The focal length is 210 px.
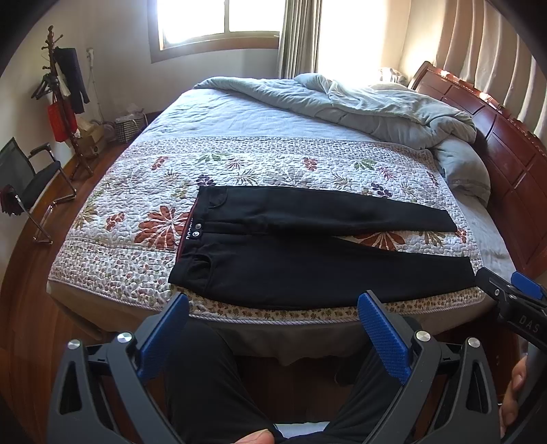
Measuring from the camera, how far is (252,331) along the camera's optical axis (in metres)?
0.429

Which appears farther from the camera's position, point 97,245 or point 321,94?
point 321,94

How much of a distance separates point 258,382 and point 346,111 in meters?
1.378

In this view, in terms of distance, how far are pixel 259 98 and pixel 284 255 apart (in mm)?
1185

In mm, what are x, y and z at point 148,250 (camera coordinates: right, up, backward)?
(-332, -48, -486)

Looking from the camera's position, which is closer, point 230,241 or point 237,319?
point 237,319

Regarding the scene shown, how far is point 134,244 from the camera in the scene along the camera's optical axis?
490mm

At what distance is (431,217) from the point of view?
597 millimetres

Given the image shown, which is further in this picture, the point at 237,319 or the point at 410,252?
the point at 410,252

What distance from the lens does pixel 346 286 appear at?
0.451 m

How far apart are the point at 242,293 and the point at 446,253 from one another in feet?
2.109

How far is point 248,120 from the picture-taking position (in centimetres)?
103.7

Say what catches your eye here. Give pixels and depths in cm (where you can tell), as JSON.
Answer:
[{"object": "floral quilt", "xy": [136, 191], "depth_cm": 61.7}, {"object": "chair", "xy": [27, 177]}, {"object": "rumpled grey duvet", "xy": [359, 102], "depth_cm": 93.5}]

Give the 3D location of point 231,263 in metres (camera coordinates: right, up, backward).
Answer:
(-0.095, -0.071, -0.467)

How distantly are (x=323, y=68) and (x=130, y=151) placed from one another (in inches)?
73.60

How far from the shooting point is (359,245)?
0.520 meters

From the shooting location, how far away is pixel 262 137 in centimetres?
90.0

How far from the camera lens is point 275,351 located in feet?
1.748
